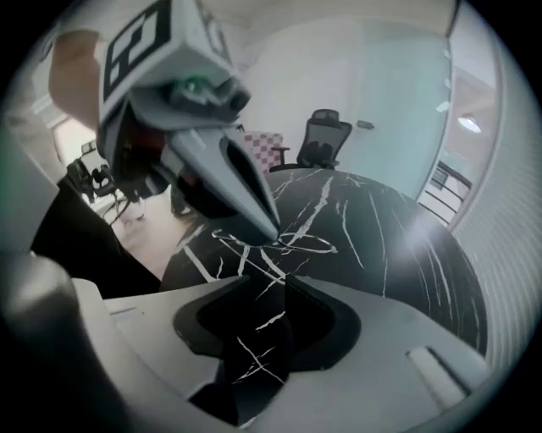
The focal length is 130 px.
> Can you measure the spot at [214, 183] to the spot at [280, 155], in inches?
Approx. 56 inches.
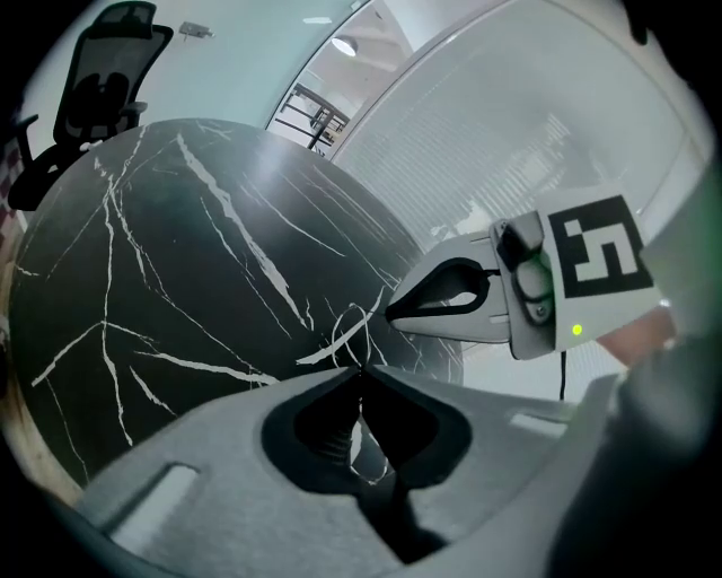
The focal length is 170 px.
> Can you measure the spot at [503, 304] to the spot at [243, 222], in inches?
Approx. 10 inches.
